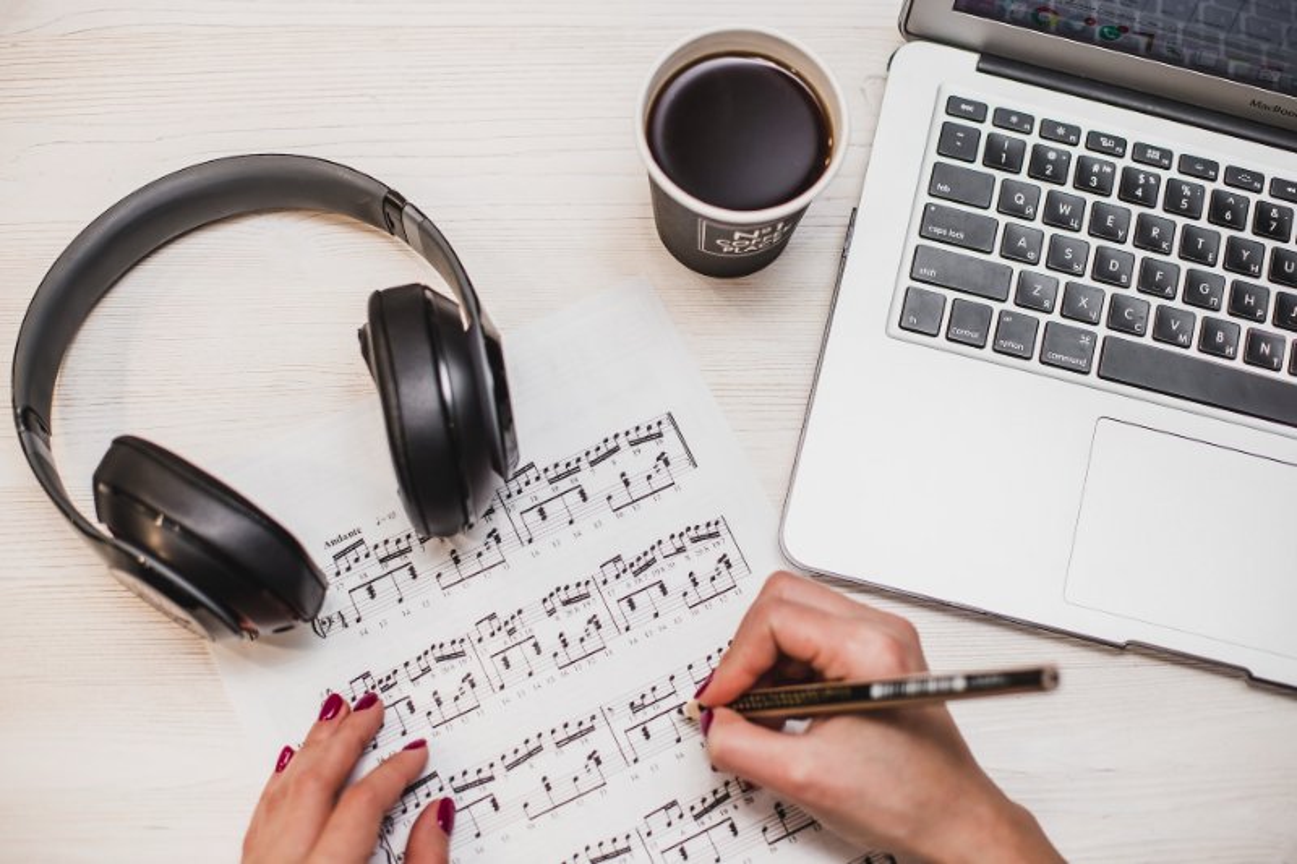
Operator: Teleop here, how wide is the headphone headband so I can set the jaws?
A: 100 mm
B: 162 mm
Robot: B: 162 mm
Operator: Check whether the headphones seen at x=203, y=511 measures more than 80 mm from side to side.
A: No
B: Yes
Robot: B: Yes
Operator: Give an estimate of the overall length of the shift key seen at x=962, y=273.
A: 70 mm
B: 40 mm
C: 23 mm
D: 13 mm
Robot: B: 40 mm
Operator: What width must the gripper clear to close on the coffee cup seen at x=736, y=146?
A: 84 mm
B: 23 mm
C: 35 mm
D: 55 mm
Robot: A: 84 mm
